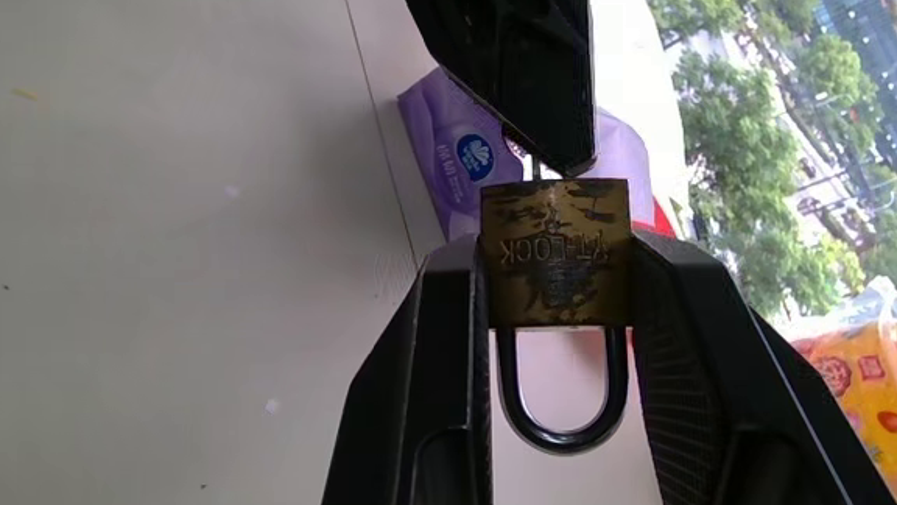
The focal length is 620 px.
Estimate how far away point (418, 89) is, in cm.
34.0
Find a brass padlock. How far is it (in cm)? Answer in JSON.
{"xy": [555, 236], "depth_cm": 9.6}
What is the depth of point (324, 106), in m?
0.326
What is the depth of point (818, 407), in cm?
6.2
